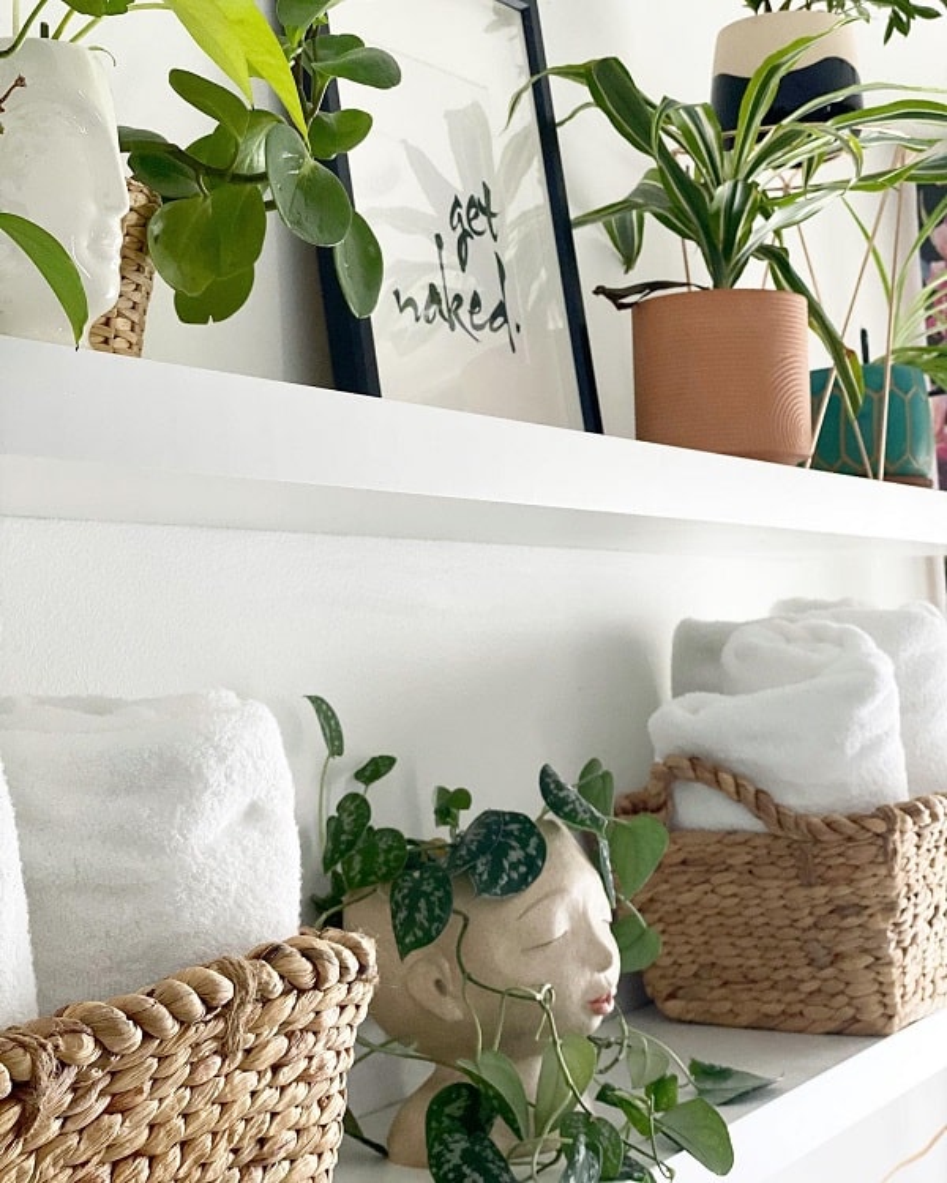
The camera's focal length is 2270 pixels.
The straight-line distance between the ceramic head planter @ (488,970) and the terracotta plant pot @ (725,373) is 0.5 m.
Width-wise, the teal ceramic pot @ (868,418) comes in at 0.1 m.
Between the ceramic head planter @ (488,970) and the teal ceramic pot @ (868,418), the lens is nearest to the ceramic head planter.
